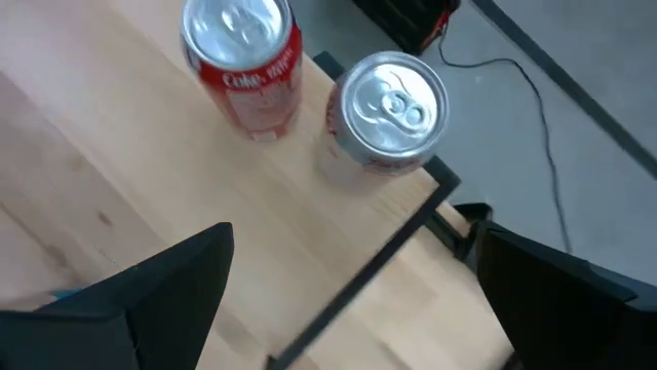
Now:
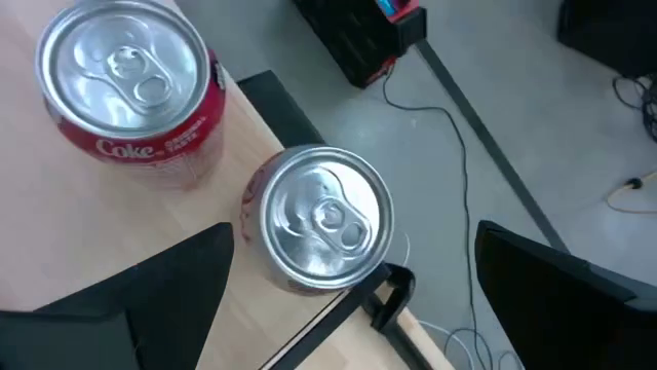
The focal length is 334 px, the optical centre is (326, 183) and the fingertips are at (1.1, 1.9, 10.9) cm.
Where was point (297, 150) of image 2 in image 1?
[363, 61]
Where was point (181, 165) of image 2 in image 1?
[277, 95]
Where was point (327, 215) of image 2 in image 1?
[393, 104]
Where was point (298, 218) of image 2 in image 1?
[371, 109]
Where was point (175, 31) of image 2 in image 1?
out of view
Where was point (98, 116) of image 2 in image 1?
[222, 57]
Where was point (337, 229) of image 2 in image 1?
[402, 113]
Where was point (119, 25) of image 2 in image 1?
out of view
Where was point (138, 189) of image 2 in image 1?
[240, 140]
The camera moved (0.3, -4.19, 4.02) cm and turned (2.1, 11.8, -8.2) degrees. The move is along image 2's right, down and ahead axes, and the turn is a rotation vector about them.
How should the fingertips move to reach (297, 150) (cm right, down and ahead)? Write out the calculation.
In image 1: (363, 61)
Lens distortion: small
Corrected for the turn = (363, 61) rotated by (-2.1, -11.8, 8.2) degrees = (310, 77)
Disparity in y = 77 - 150 = -73 px
Pixels from centre = 77 - 183 = -106 px
Depth = (focal length × move down - pixels from centre × move ahead) / disparity = (334 × (-4.19) - (-106) × 4.02) / (-73) = (-1399.46 - (-426.12)) / (-73) = -973.34 / (-73) = 13.3 cm
Right of the camera = (x - centre x) × depth / focal length = (297 - 326) × 13.3 / 334 = -1.2 cm
Down from the camera = (y - centre y) × depth / focal length = (150 - 183) × 13.3 / 334 = -1.3 cm
Offset = (right, down, depth) - fingertips = (-1.2, -1.3, 13.3) - (1.1, 1.9, 10.9) = (-2.3, -3.2, 2.4) cm
If I closed now, would that point be between the fingertips? no
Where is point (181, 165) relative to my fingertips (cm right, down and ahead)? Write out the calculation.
In image 1: (277, 95)
Lens distortion: small
Corrected for the turn = (277, 95) rotated by (-2.1, -11.8, 8.2) degrees = (218, 93)
Disparity in y = 93 - 165 = -72 px
Pixels from centre = 93 - 183 = -90 px
Depth = (focal length × move down - pixels from centre × move ahead) / disparity = (334 × (-4.19) - (-90) × 4.02) / (-72) = (-1399.46 - (-361.8)) / (-72) = -1037.66 / (-72) = 14.4 cm
Right of the camera = (x - centre x) × depth / focal length = (181 - 326) × 14.4 / 334 = -6.3 cm
Down from the camera = (y - centre y) × depth / focal length = (165 - 183) × 14.4 / 334 = -0.8 cm
Offset = (right, down, depth) - fingertips = (-6.3, -0.8, 14.4) - (1.1, 1.9, 10.9) = (-7.4, -2.7, 3.5) cm
If I closed now, would that point be between the fingertips? no
